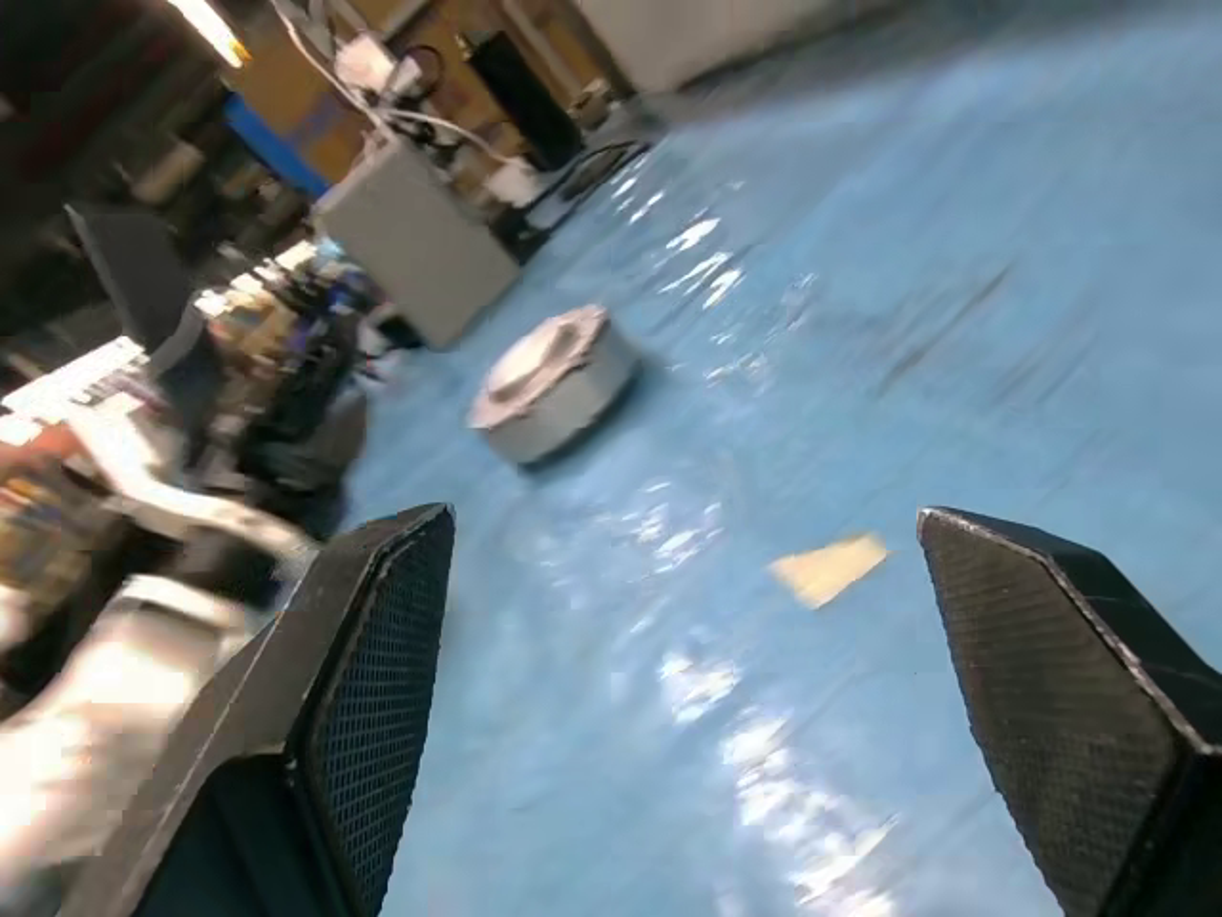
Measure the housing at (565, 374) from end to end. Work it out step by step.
Physical size ≈ 8.5 cm
Edge pixels: (487, 441), (618, 330)
Apparent size = √((618 − 487)² + (441 − 330)²) = 172 px
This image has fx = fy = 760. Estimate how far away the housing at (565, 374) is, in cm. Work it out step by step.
Depth = focal length × physical size ÷ apparent size = 760 × 8.5 ÷ 172 = 37.6 cm
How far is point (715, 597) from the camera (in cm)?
23.5
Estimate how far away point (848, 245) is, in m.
0.346
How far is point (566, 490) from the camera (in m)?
0.362
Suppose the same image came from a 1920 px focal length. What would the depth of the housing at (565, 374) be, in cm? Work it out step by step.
Depth = focal length × physical size ÷ apparent size = 1920 × 8.5 ÷ 172 = 94.9 cm
